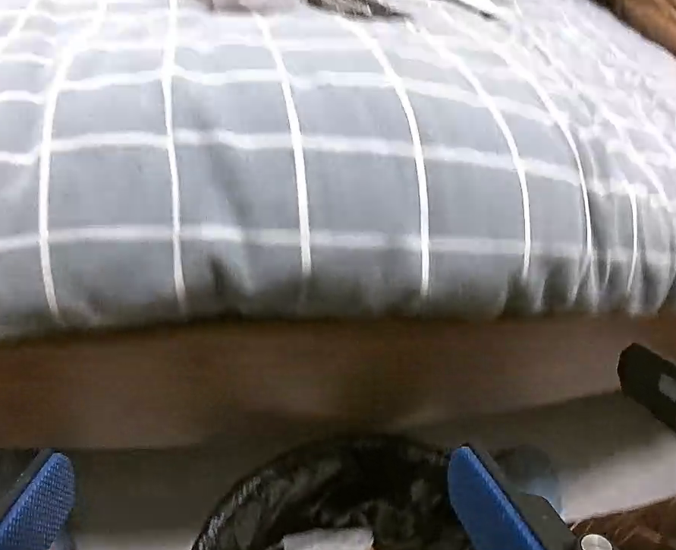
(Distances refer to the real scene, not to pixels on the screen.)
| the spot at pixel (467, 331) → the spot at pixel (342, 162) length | 0.139 m |
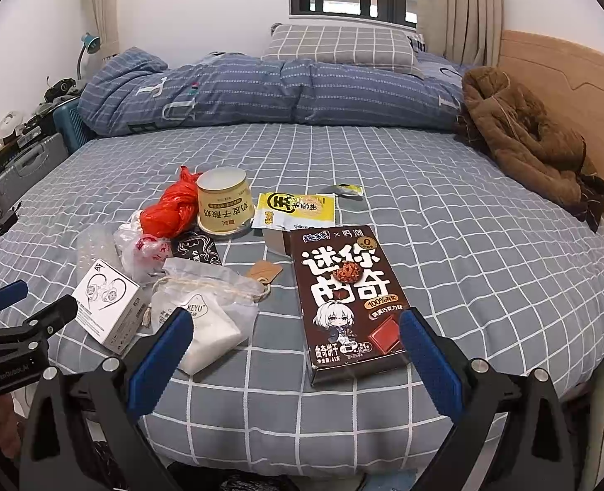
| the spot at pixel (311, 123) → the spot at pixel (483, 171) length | 0.552 m |
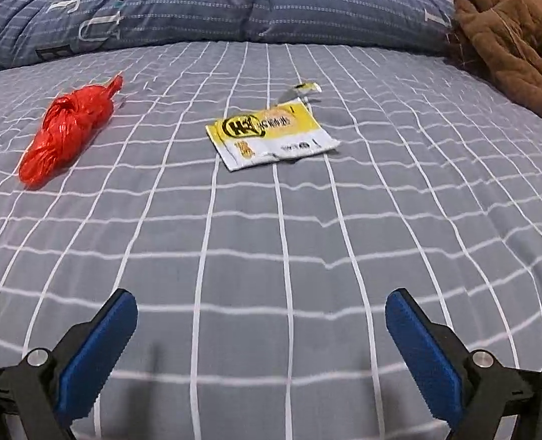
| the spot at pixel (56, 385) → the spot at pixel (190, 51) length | 0.722 m |
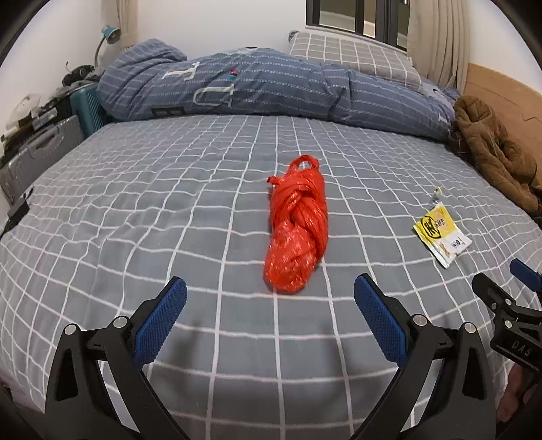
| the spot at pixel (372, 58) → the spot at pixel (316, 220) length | 0.945 m |
